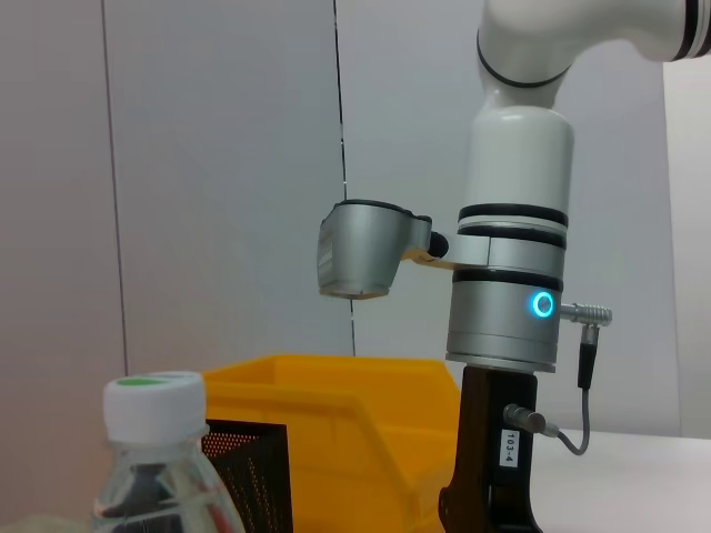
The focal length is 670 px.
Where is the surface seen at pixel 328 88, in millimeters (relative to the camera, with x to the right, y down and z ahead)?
(-26, -243, 906)

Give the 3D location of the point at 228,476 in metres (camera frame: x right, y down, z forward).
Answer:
(-0.066, 0.115, 0.378)

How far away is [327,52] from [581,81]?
328mm

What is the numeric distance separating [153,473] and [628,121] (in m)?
0.719

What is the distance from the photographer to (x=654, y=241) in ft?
2.517

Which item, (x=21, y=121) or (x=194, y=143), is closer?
(x=21, y=121)

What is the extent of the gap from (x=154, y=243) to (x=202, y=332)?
10.3cm

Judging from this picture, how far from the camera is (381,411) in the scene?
60.2 centimetres

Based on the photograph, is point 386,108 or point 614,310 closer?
point 614,310

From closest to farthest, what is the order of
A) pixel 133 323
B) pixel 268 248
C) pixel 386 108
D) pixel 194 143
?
1. pixel 133 323
2. pixel 194 143
3. pixel 268 248
4. pixel 386 108

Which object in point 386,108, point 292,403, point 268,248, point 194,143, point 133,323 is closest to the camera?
point 292,403

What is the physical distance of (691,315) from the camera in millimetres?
914

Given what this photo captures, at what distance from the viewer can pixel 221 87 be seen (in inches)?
28.12

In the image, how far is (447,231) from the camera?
0.871m

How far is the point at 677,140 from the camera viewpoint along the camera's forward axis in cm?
95.4

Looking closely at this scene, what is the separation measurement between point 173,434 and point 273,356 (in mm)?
458

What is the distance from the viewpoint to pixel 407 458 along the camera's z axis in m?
0.579

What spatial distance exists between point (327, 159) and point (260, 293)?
0.234 metres

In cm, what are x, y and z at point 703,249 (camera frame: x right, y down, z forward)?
(49.1, -2.8, 94.4)

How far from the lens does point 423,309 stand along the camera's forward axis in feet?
2.912

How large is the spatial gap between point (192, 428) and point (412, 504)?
0.910 ft

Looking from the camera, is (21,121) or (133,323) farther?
(133,323)

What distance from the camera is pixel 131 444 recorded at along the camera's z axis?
0.685 ft
